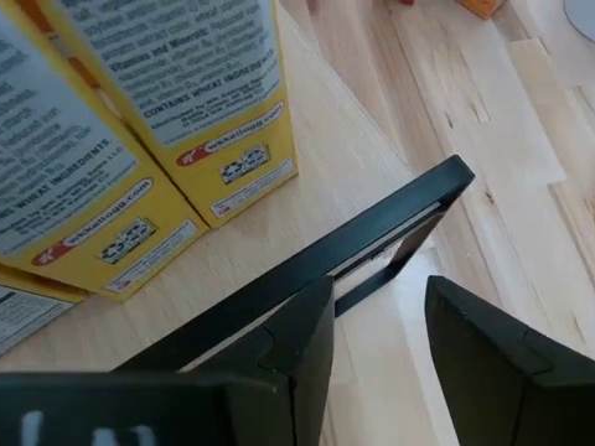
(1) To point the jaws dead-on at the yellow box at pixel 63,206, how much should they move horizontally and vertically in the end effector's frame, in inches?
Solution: Go 2.9 inches to the left and 1.1 inches up.
